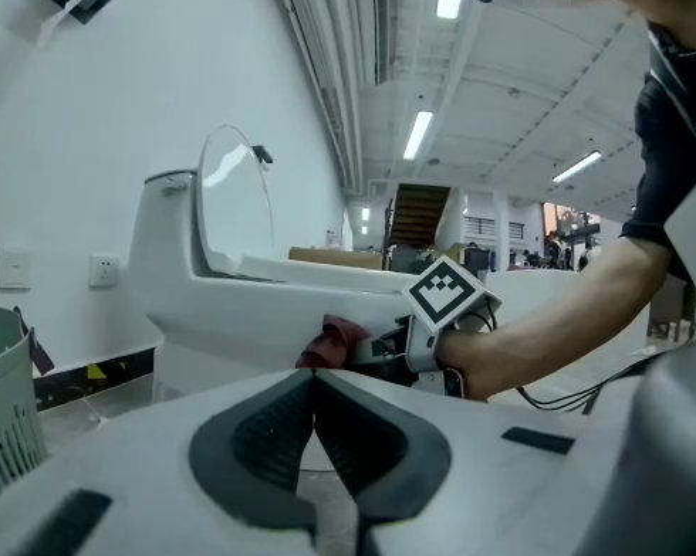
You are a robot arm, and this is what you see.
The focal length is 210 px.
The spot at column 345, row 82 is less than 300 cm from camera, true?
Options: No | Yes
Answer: Yes
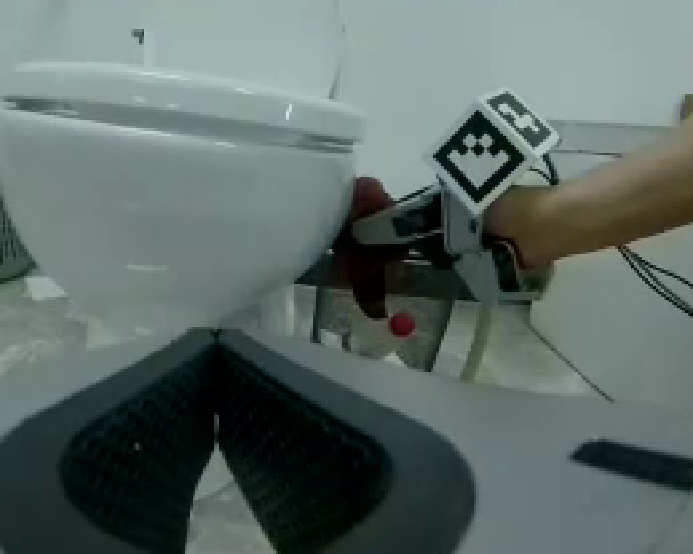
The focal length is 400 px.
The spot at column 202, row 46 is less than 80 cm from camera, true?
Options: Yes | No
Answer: Yes
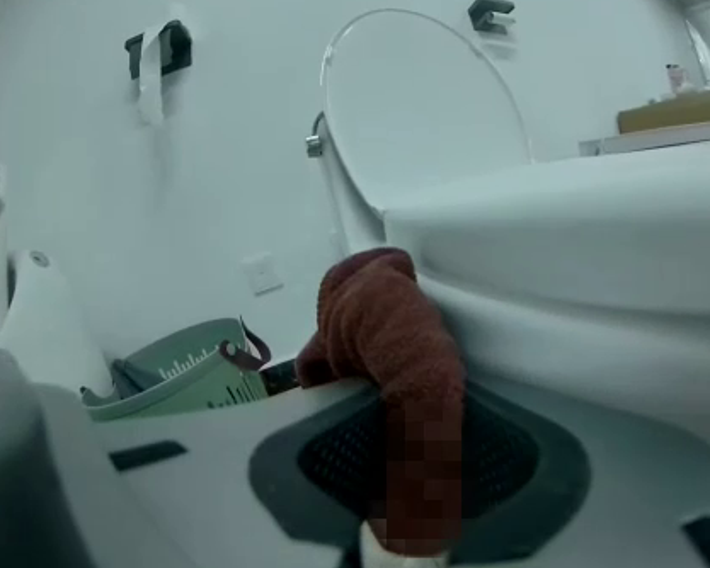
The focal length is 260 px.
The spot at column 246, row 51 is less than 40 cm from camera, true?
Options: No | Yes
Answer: No
